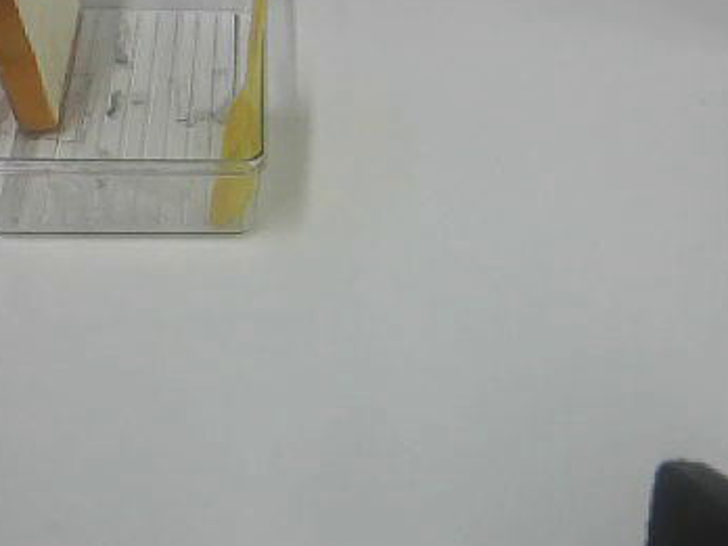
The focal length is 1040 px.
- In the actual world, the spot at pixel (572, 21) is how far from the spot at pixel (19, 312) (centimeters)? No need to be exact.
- Approx. 34 cm
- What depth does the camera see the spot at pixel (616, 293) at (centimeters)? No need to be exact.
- Approx. 46 cm
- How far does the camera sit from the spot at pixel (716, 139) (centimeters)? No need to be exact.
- Approx. 53 cm
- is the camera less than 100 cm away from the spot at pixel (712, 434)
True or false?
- True
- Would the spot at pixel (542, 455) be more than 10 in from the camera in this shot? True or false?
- True
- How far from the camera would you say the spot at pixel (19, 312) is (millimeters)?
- Approx. 428 mm
